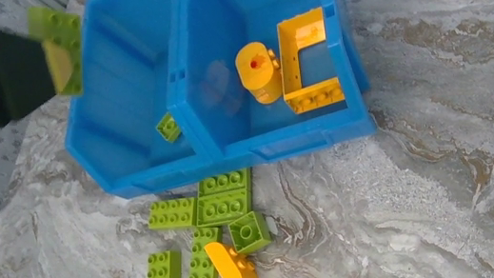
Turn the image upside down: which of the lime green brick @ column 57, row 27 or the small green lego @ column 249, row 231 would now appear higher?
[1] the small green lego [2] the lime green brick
[1] the small green lego
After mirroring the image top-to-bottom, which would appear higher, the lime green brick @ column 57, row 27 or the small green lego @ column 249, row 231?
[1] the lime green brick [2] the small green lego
[2] the small green lego
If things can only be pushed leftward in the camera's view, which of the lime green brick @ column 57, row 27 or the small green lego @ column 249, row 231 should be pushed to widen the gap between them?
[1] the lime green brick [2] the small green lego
[1] the lime green brick
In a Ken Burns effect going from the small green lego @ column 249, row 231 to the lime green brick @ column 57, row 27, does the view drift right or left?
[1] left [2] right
[1] left
